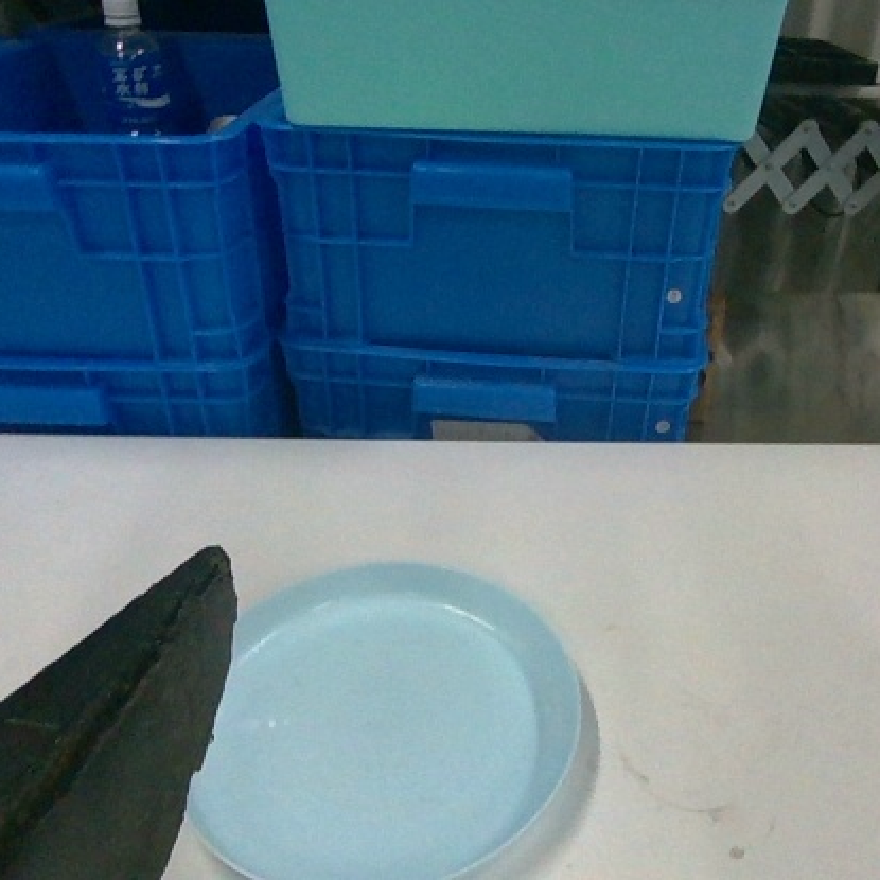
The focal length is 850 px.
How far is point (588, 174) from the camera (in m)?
0.547
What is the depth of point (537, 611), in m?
0.457
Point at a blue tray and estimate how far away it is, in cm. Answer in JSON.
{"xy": [391, 722], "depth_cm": 39.0}
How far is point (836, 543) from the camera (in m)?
0.518
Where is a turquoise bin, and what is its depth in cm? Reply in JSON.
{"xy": [526, 34], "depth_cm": 50.1}
